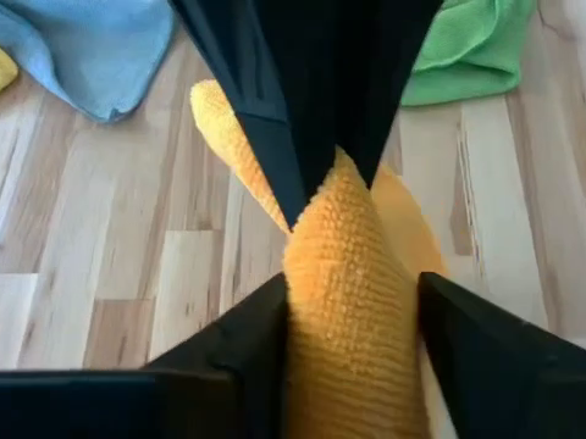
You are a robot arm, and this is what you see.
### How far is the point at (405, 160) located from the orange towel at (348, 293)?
23.3 cm.

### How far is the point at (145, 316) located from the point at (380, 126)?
24.0 cm.

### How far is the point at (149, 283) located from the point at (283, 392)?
21.8 cm.

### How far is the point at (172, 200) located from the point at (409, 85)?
20.3 cm.

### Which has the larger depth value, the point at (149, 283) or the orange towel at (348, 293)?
The point at (149, 283).

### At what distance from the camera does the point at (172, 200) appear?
30.4 cm.

